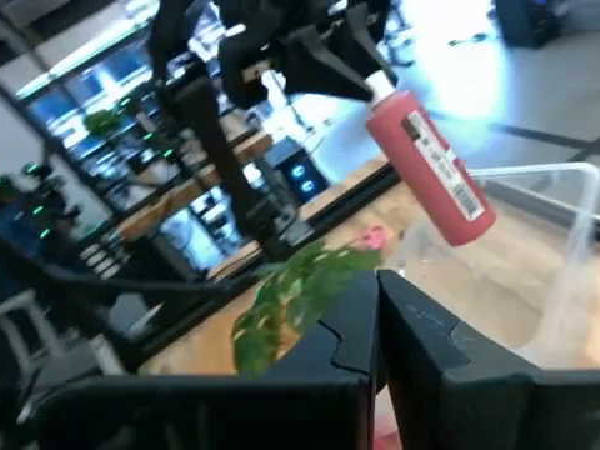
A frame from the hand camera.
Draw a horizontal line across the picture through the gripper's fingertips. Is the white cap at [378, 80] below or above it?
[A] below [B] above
B
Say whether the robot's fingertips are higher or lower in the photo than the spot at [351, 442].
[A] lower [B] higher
B
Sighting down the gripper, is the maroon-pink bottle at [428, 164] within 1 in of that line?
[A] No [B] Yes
A
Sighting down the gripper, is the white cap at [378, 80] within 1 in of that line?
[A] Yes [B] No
B
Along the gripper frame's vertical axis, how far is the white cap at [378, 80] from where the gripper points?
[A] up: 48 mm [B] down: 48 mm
A
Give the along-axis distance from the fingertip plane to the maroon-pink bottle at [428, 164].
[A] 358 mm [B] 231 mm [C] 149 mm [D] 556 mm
B
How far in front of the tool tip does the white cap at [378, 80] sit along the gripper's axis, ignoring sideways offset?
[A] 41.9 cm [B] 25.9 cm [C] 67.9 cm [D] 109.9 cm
B
